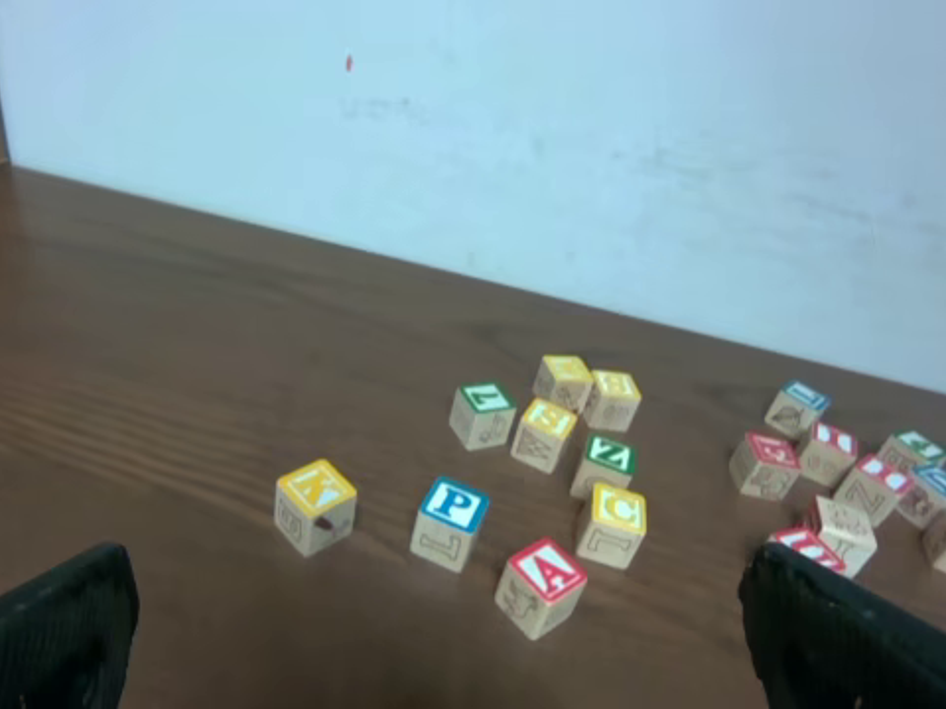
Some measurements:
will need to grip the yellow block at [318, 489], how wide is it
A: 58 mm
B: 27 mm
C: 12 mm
B
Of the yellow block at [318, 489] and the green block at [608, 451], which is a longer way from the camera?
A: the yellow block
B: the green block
B
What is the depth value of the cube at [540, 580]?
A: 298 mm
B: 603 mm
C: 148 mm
A
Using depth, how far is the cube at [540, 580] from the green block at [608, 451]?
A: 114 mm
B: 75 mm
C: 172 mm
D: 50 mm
A
